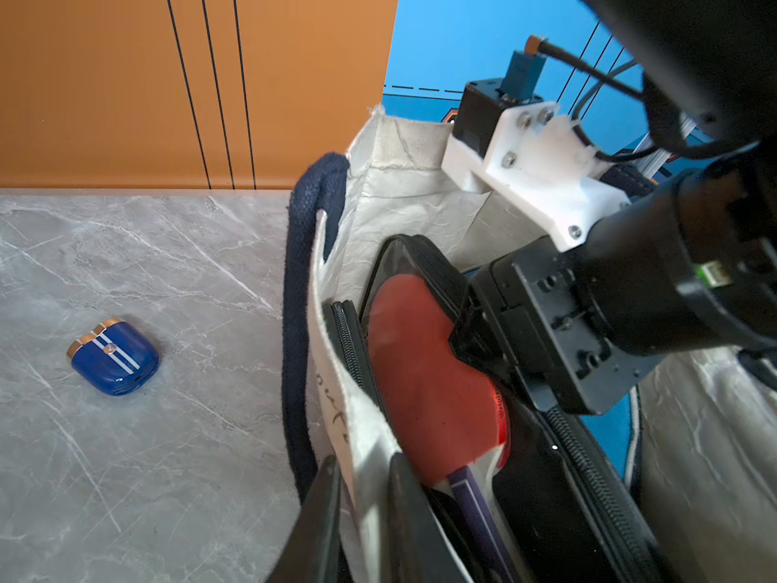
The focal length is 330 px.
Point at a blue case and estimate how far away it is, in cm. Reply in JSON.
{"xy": [112, 355], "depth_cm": 30.3}
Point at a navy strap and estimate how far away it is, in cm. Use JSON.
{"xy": [320, 187], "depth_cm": 14.3}
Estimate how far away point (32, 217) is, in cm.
42.9
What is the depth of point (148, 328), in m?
0.36
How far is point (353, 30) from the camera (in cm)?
43.5
